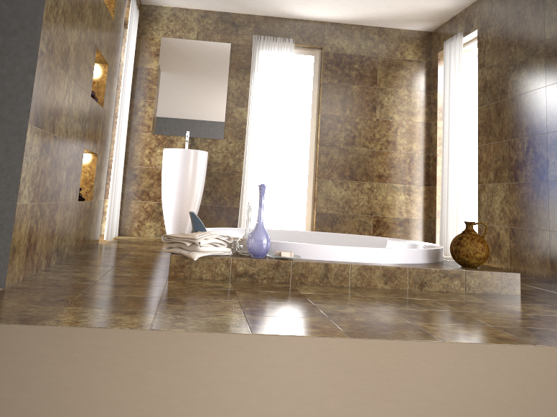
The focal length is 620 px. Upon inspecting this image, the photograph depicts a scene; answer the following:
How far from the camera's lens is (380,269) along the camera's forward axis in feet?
11.9

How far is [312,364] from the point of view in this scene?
6.11 feet

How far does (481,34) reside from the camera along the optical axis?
5696mm

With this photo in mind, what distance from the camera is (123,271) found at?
361 cm

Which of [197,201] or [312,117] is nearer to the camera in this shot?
[197,201]

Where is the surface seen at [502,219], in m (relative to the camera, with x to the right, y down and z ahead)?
(1.88, 0.08, 5.34)

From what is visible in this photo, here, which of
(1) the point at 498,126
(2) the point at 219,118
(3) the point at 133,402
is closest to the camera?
(3) the point at 133,402

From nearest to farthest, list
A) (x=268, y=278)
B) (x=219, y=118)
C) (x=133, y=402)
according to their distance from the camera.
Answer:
(x=133, y=402), (x=268, y=278), (x=219, y=118)

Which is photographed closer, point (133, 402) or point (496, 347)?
point (133, 402)

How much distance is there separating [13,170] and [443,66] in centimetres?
522

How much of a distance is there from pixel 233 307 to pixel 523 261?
312 centimetres

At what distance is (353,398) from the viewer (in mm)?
1570

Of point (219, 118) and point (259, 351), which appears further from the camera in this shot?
point (219, 118)

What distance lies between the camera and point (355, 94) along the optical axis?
22.6 ft

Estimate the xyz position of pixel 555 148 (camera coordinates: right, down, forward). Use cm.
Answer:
(202, -44, 454)

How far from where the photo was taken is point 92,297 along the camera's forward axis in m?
2.69

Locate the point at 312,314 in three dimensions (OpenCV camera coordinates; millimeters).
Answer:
(138, 415, 2657)

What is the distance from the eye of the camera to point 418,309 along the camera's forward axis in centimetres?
296

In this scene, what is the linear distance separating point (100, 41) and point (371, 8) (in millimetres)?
3111

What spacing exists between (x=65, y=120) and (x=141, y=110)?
3112mm

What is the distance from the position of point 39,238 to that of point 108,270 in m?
0.47

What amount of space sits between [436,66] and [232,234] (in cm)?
327

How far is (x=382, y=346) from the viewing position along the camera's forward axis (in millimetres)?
2154
